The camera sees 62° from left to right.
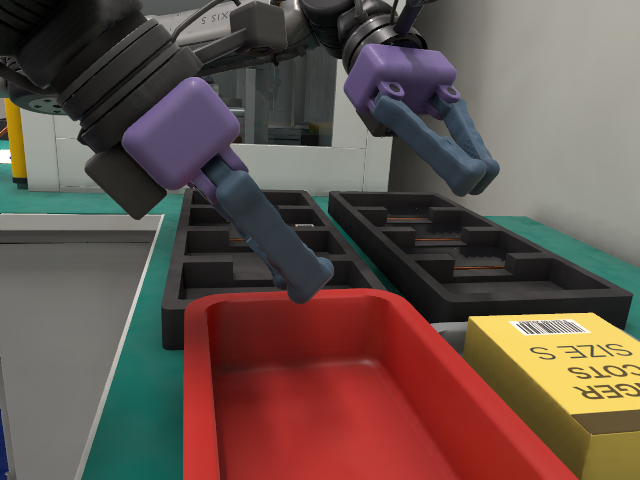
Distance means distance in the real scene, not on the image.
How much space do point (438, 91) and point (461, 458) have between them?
0.28m

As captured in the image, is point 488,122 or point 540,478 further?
point 488,122

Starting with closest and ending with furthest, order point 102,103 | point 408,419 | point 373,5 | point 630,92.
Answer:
1. point 102,103
2. point 408,419
3. point 373,5
4. point 630,92

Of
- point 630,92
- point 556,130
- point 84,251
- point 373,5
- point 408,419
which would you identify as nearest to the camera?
point 408,419

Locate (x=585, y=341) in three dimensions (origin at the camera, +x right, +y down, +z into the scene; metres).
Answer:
(0.173, 0.066, 0.344)

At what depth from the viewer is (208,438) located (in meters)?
0.23

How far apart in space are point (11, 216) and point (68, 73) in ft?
2.32

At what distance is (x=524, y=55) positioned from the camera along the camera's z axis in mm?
956

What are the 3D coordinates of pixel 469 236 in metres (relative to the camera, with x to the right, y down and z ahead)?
(0.192, -0.004, 0.677)

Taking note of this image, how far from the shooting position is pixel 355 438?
315 mm

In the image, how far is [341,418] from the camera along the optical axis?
0.33 m

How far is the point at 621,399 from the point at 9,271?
943 millimetres

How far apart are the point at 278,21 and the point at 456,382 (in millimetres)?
222

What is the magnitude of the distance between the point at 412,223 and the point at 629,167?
0.30 meters

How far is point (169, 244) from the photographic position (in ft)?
2.17

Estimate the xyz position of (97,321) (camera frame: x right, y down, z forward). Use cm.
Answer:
(-40.9, 15.0, 97.2)

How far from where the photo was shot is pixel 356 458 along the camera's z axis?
298 mm

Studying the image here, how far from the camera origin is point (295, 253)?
0.28m

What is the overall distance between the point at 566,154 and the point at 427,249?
357 millimetres

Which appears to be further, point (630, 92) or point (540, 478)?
point (630, 92)

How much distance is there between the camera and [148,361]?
0.40m

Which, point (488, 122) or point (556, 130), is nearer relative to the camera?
point (556, 130)

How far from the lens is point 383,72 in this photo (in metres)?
0.40
